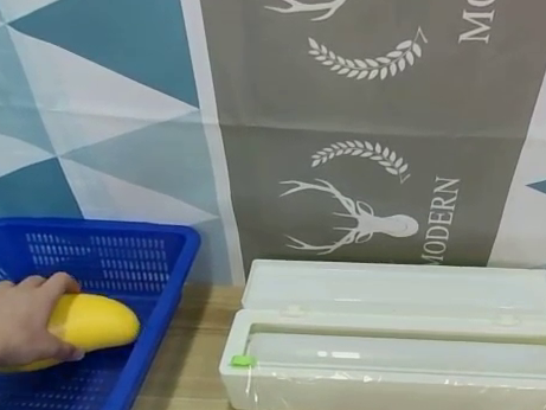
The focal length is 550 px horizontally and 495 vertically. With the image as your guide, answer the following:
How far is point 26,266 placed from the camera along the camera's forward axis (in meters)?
0.727

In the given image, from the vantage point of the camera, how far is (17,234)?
71.2 centimetres

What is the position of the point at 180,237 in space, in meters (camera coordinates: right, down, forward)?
(-0.104, 0.043, 0.650)

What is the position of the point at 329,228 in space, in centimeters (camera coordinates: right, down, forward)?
(6.4, 3.0, 62.6)

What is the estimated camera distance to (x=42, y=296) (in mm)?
535

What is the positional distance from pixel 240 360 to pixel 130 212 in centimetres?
25.9

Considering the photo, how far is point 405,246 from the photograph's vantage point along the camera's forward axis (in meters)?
0.624

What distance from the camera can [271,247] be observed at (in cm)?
67.0

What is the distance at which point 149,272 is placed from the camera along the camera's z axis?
0.699m

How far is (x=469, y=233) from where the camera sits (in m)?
0.594

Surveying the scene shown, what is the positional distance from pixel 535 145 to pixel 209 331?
1.406 ft

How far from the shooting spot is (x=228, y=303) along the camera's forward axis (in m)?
0.702

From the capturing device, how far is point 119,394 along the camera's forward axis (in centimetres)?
46.5

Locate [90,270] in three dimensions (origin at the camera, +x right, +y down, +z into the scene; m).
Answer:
(-0.223, 0.092, 0.713)

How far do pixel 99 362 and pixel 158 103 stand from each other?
309mm
